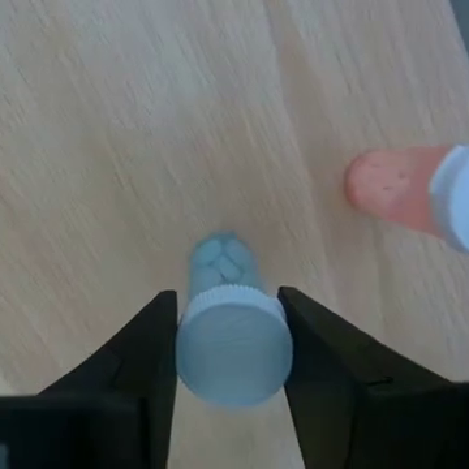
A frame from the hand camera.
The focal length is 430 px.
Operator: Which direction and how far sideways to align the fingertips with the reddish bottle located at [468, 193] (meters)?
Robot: right: 0.05
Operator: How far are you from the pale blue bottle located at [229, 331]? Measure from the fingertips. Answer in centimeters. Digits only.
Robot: 2
